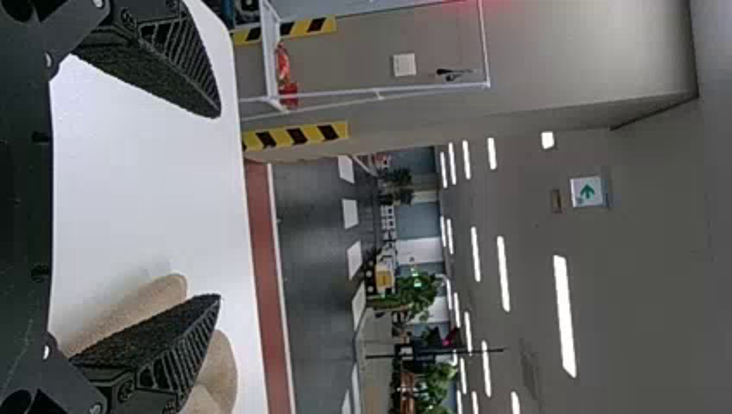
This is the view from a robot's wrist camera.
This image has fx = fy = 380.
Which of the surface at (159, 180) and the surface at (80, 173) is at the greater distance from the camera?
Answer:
The surface at (159, 180).
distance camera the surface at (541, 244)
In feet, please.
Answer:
Around 15 ft.
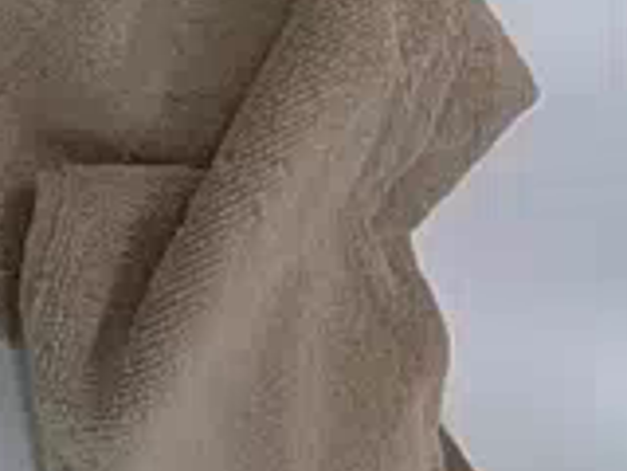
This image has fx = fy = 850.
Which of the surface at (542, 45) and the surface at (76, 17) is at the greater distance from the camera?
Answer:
The surface at (542, 45).
